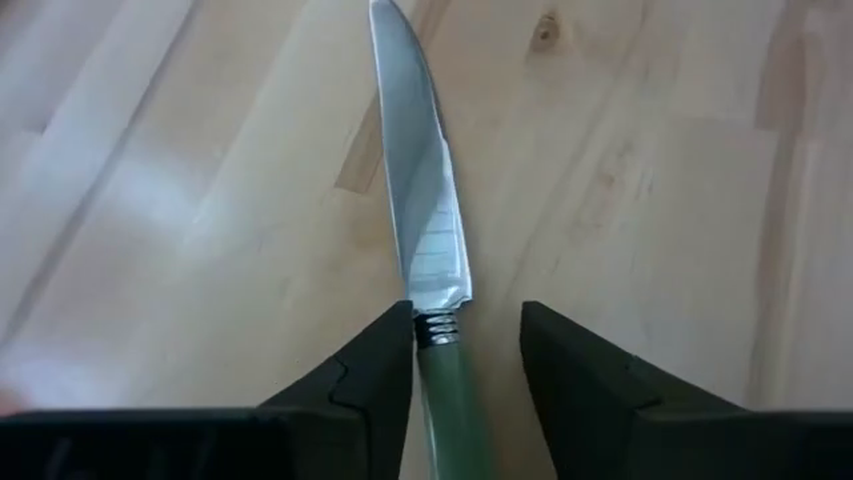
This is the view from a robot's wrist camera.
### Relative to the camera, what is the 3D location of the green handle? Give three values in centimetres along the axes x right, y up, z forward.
(0.7, -4.9, 10.1)

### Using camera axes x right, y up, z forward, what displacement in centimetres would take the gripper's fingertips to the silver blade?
(-1.3, 4.1, 1.4)

